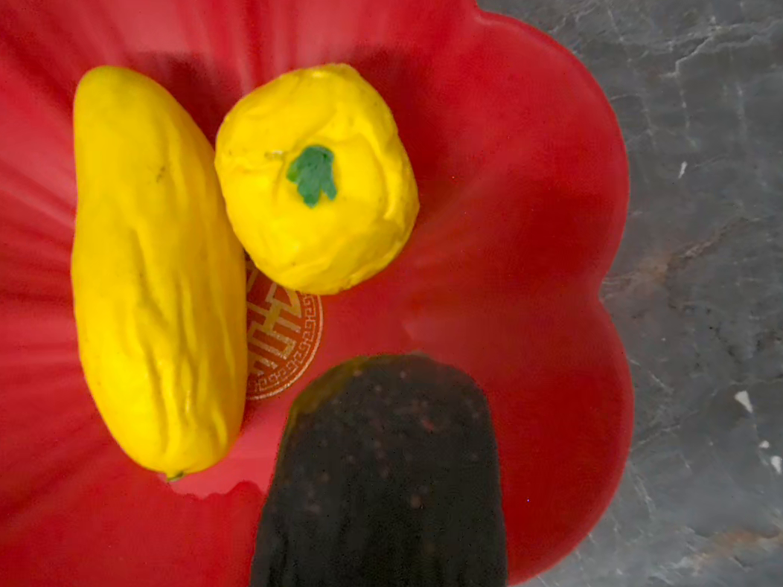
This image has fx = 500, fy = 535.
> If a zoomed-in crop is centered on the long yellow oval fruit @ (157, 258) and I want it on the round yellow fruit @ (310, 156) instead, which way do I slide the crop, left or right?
Right.
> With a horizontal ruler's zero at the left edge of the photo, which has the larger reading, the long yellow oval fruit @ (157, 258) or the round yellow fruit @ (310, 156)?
The round yellow fruit.
